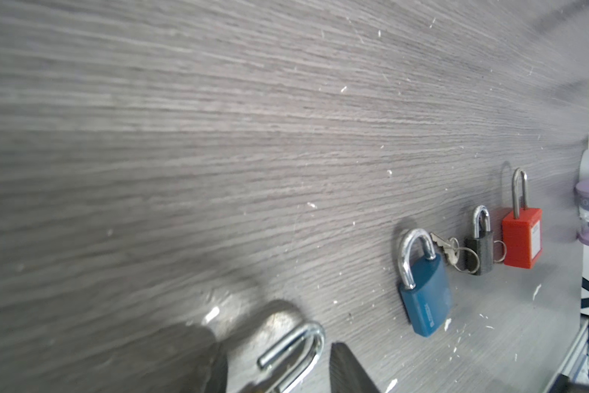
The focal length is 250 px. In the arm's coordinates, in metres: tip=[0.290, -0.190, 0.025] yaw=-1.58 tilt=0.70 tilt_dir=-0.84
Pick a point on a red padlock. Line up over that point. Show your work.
Red padlock: pixel (522, 242)
Going straight down, the gripper lands at: (255, 344)
Gap right in the picture ≈ 0.273 m
Gap up in the picture ≈ 0.026 m
Picture right, in the arm's axes = (cos(yaw), sin(yaw)) = (cos(-1.58), sin(-1.58)) = (-0.009, -1.000)
Picture up, in the arm's axes = (-sin(yaw), cos(yaw)) = (1.000, -0.009)
Move = gap right × picture right + gap up × picture up = 0.273 × (-0.009, -1.000) + 0.026 × (1.000, -0.009) = (0.024, -0.273) m
Target = tip + move = (0.290, -0.190) + (0.024, -0.273) = (0.314, -0.463) m
Distance to move = √(0.024² + (-0.273)²) = 0.274 m
Lined up already (within 0.02 m)? 0.274 ≥ 0.02, so no
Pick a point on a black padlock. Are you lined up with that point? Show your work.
Black padlock: pixel (481, 249)
Going straight down, the gripper lands at: (255, 344)
Gap right in the picture ≈ 0.194 m
Gap up in the picture ≈ 0.024 m
Picture right, in the arm's axes = (cos(yaw), sin(yaw)) = (cos(-1.58), sin(-1.58)) = (-0.009, -1.000)
Picture up, in the arm's axes = (-sin(yaw), cos(yaw)) = (1.000, -0.009)
Move = gap right × picture right + gap up × picture up = 0.194 × (-0.009, -1.000) + 0.024 × (1.000, -0.009) = (0.022, -0.194) m
Target = tip + move = (0.290, -0.190) + (0.022, -0.194) = (0.312, -0.384) m
Distance to move = √(0.022² + (-0.194)²) = 0.195 m
Lined up (within 0.02 m)? 0.195 ≥ 0.02, so no
